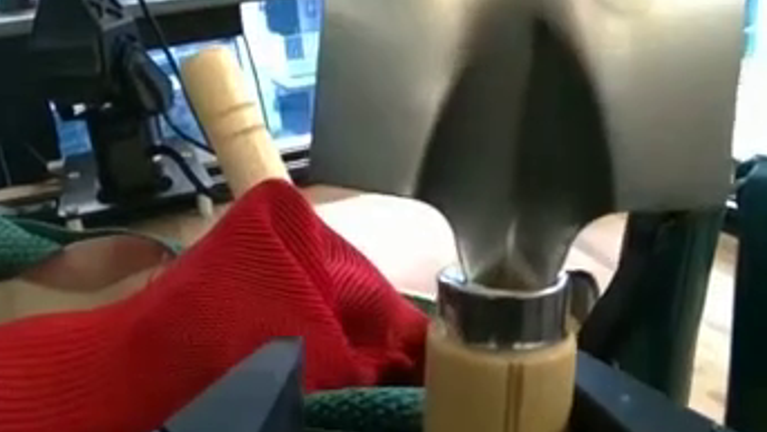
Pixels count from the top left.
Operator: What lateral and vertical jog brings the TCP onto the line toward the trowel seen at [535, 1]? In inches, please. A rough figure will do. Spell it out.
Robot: Right by zero inches / up by two inches
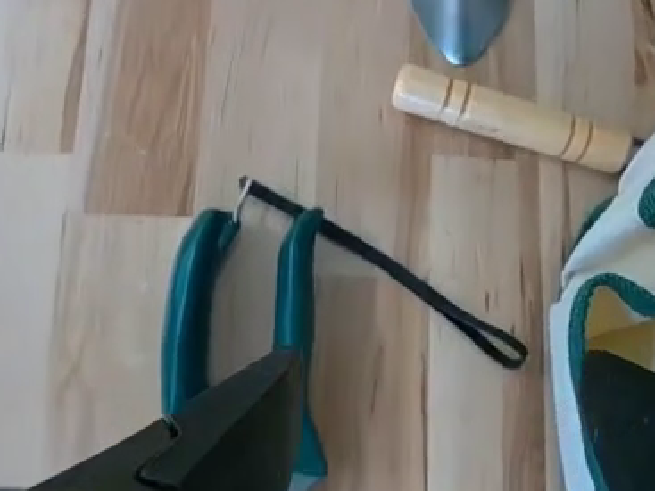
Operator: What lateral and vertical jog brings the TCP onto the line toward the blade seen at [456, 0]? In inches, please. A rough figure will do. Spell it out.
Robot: Right by one inch / up by three inches
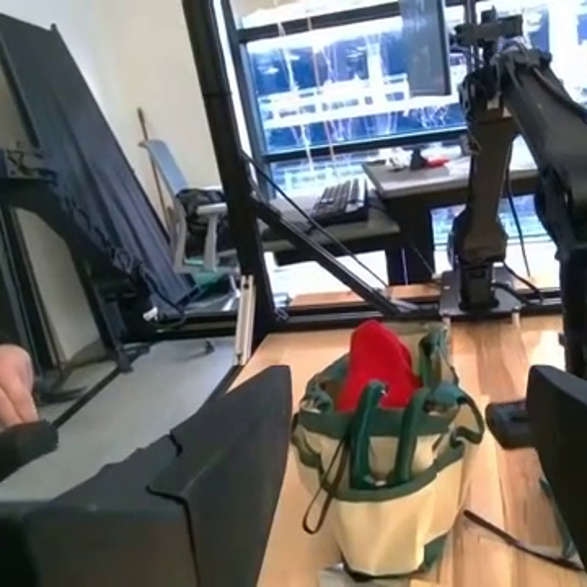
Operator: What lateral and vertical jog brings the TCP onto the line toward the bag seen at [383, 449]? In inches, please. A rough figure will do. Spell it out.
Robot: Left by zero inches / down by seven inches
